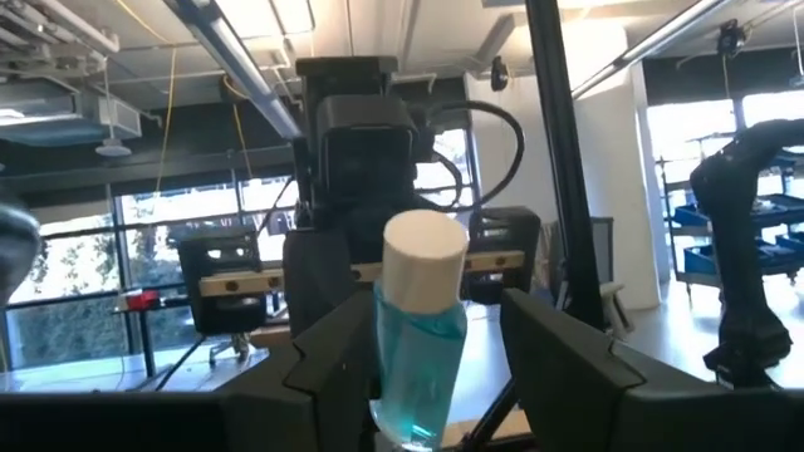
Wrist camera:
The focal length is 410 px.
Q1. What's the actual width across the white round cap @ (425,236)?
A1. 2.1 cm.

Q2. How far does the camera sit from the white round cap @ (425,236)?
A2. 11.0 cm.

